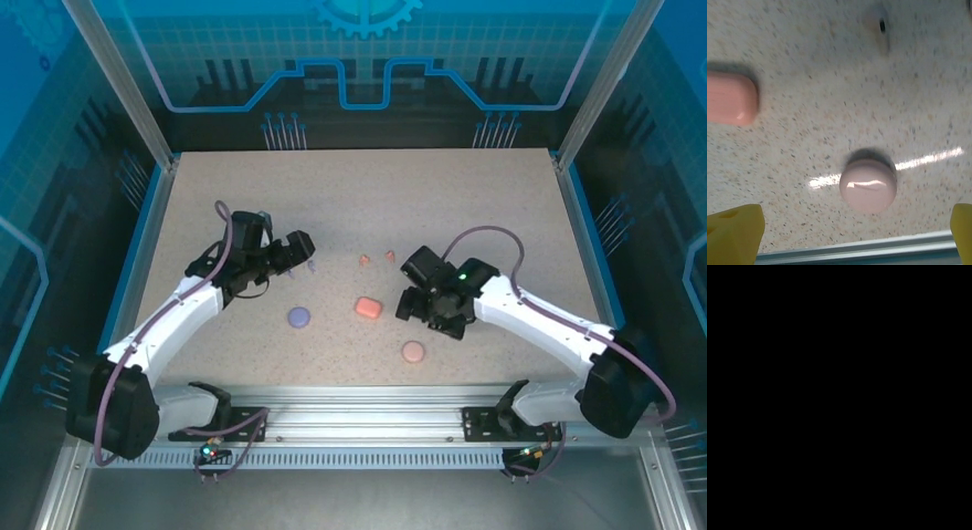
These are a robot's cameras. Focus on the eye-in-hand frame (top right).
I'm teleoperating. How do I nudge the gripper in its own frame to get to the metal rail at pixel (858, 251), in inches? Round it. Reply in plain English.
Looks like 0 inches to the right, 5 inches down and 3 inches forward.
